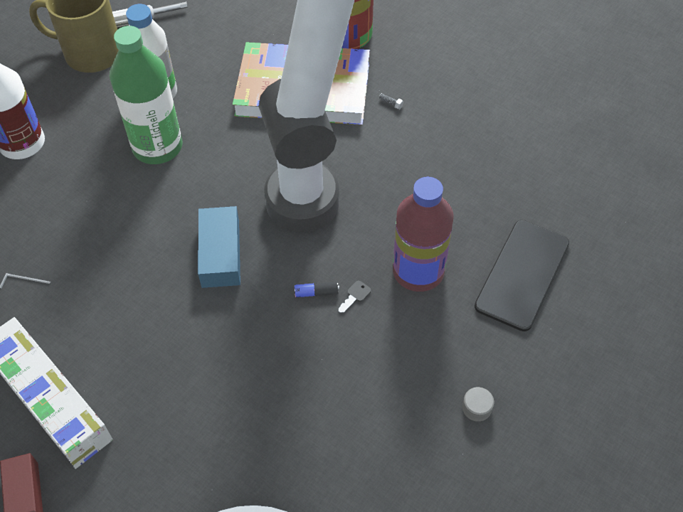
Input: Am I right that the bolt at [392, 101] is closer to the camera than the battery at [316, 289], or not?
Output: No.
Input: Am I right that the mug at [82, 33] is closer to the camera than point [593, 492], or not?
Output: No.
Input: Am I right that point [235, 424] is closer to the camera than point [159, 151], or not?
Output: Yes.
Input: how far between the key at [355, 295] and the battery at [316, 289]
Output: About 1.8 in, straight-line.
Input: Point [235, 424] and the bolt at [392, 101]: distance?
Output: That's roughly 19.2 in.
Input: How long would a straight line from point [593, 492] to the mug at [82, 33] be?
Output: About 33.2 in.
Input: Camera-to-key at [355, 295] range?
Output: Its depth is about 40.9 in.
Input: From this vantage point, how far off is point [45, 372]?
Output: Depth: 37.3 in.
